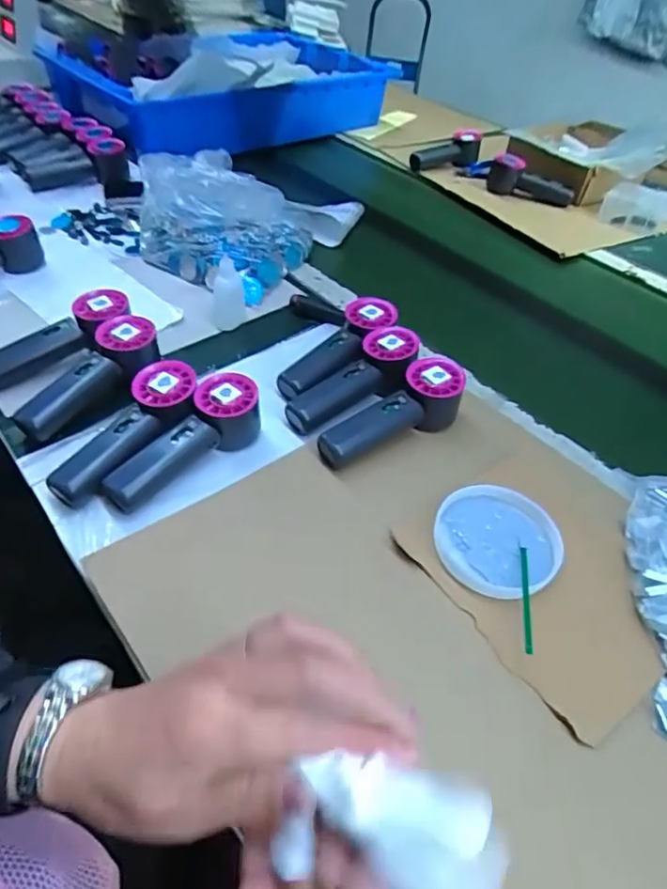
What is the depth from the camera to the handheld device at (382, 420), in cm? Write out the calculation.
Opposite edges: (332, 470), (462, 368)
True size parallel to the image plane ≈ 16.0 cm
Size in the image = √((462 - 332)² + (470 - 368)²) = 165 px
Focal length ≈ 560 px
Depth = focal length · true size / size in the image = 560 · 16.0 / 165 = 54.3 cm
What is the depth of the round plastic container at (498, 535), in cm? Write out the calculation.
Opposite edges: (433, 543), (563, 543)
True size parallel to the image plane ≈ 10.7 cm
Size in the image = 563 - 433 = 130 px
Depth = focal length · true size / size in the image = 560 · 10.7 / 130 = 46.1 cm
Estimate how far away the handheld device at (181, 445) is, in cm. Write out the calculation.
Opposite edges: (122, 512), (253, 381)
True size parallel to the image plane ≈ 16.4 cm
Size in the image = √((253 - 122)² + (512 - 381)²) = 185 px
Depth = focal length · true size / size in the image = 560 · 16.4 / 185 = 49.6 cm
